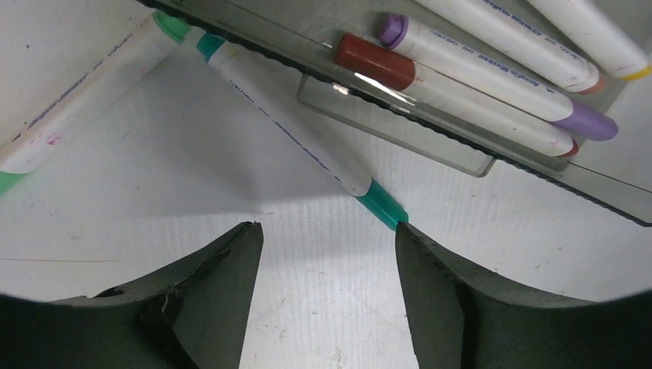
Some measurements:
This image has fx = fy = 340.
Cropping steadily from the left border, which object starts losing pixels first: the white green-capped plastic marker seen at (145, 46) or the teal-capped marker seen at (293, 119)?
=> The white green-capped plastic marker.
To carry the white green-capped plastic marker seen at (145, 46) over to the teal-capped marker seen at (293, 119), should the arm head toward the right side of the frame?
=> Yes.
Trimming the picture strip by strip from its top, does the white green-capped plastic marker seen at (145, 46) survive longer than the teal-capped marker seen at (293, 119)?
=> No.
